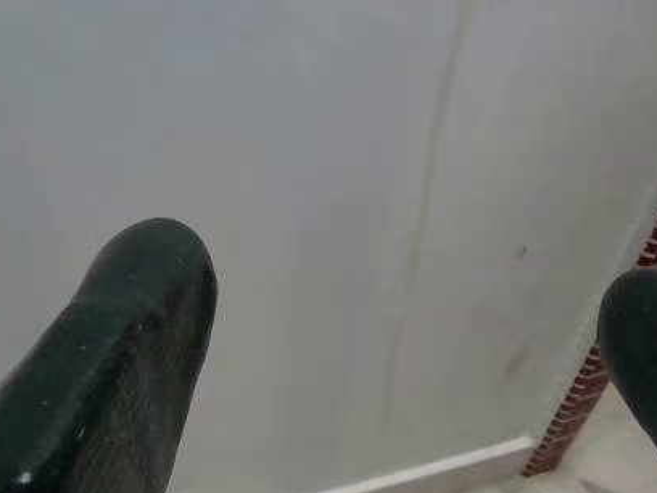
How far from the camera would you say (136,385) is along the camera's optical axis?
7.0 cm

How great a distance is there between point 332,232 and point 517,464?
0.61 m

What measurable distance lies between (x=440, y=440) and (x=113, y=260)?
862mm

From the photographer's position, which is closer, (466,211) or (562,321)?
(466,211)

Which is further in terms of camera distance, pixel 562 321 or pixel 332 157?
pixel 562 321

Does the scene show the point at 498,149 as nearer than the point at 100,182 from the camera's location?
No

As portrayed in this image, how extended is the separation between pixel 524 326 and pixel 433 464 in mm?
269

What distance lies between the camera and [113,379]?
0.217 feet

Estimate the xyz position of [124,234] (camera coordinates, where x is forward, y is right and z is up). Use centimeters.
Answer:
(10.0, -3.0, 0.2)

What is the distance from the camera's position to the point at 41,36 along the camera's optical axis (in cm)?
41.4

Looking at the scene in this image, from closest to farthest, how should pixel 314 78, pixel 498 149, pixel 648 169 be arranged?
pixel 314 78, pixel 498 149, pixel 648 169

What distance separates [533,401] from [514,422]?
0.149ft

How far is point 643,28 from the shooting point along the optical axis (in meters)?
0.55

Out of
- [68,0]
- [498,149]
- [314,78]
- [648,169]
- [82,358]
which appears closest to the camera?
[82,358]

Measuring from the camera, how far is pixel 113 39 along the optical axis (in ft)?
1.40

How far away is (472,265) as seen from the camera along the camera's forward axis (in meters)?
0.68

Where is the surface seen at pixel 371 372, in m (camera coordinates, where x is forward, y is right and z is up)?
(0.746, 0.050, -0.143)

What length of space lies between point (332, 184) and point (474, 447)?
54.7 centimetres

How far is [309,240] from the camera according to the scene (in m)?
0.58

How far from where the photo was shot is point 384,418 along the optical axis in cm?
81.5

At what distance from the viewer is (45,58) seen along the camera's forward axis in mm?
423

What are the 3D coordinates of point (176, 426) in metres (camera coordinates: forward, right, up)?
(0.087, -0.020, -0.023)

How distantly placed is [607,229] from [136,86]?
0.52 m
